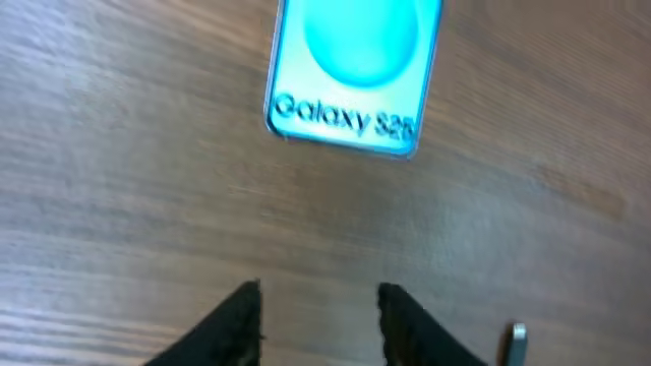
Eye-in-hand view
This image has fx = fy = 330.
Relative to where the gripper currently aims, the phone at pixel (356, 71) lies 1 cm to the right and 5 cm up.
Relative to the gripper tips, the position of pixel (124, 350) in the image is lower.
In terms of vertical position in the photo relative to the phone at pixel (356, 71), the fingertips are further down.
